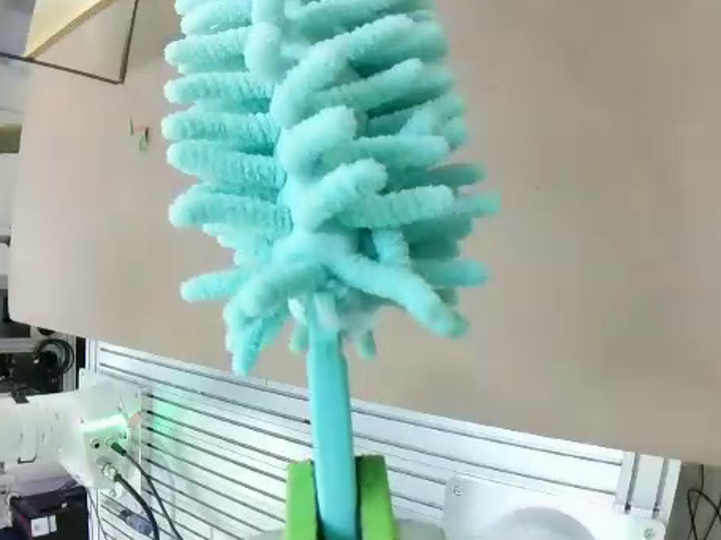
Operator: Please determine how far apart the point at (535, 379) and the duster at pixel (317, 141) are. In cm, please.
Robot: 34.5
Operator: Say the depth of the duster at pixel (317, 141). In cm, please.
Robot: 10.7
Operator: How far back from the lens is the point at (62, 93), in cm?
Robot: 89.2
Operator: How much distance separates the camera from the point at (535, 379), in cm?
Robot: 40.5
